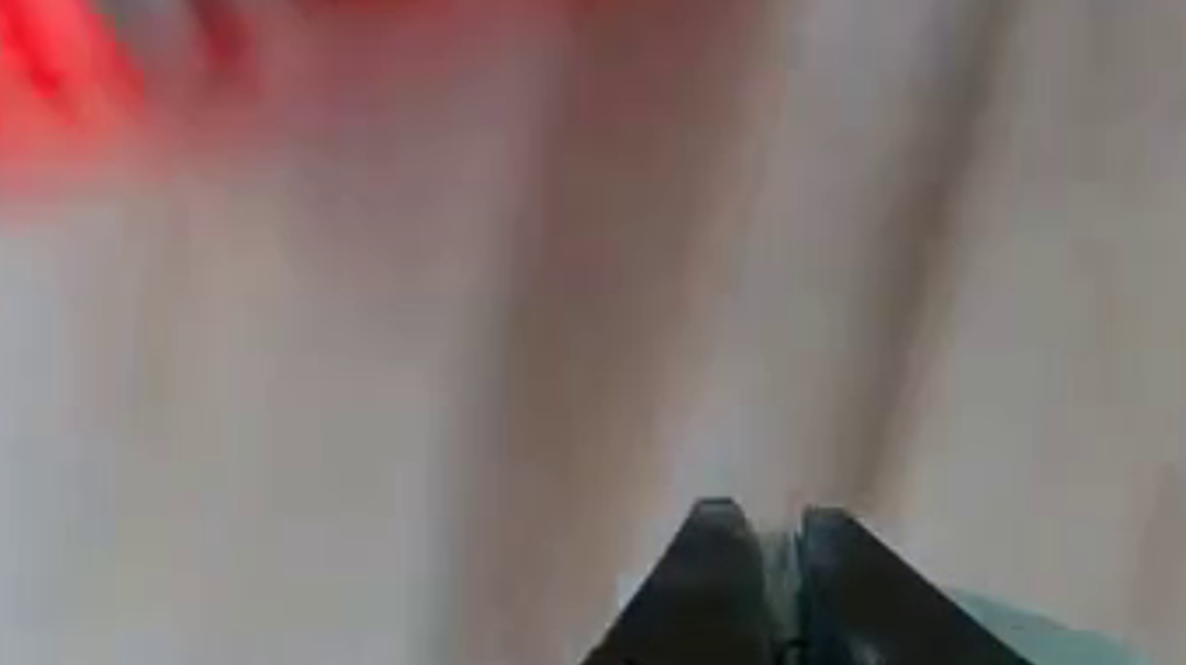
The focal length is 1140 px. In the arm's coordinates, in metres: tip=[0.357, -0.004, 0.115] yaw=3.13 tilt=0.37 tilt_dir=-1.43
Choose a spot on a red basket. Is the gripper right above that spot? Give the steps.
Red basket: at (12, 61)
Going straight down, the gripper lands at: (771, 485)
Offset right in the image ≈ -0.123 m
Offset up in the image ≈ 0.073 m
Image right, in the arm's axes = (cos(yaw), sin(yaw)) = (cos(3.13), sin(3.13)) = (-1.000, 0.012)
Image up, in the arm's axes = (-sin(yaw), cos(yaw)) = (-0.012, -1.000)
Move = offset right * image right + offset up * image up = -0.123 * (-1.000, 0.012) + 0.073 * (-0.012, -1.000) = (0.122, -0.074) m
Target = tip + move = (0.357, -0.004) + (0.122, -0.074) = (0.479, -0.078) m
Length of the move = sqrt(0.122^2 + (-0.074)^2) = 0.143 m
Lined up (within 0.02 m)? 0.143 >= 0.02, so no
